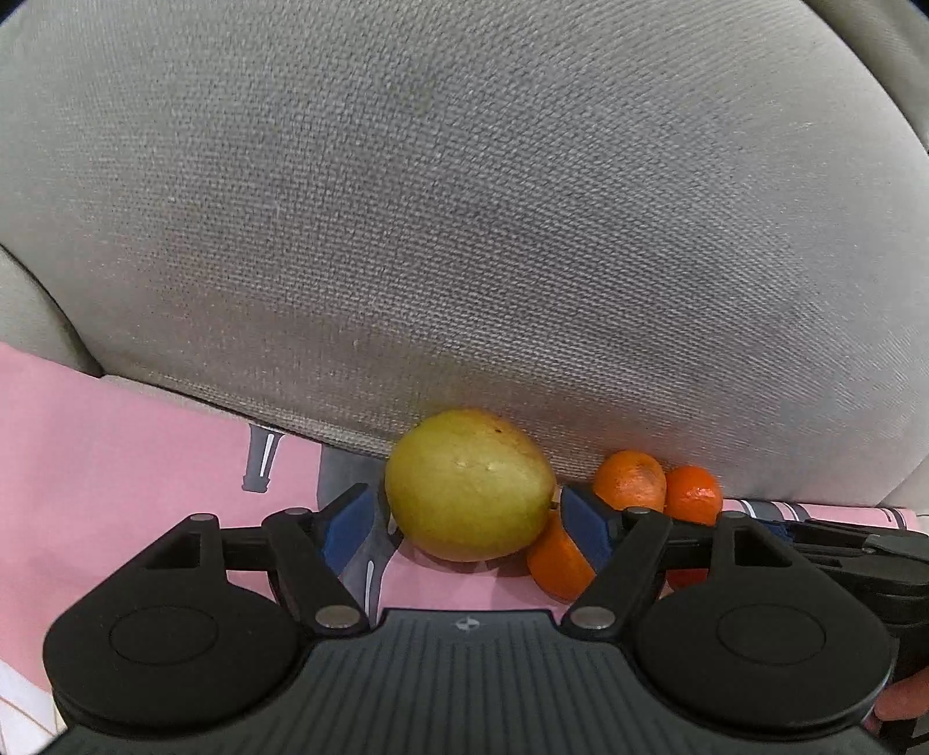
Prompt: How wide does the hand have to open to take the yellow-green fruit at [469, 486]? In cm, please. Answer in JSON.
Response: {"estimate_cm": 6.2}

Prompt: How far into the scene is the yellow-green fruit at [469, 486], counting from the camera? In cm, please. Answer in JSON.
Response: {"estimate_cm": 14.8}

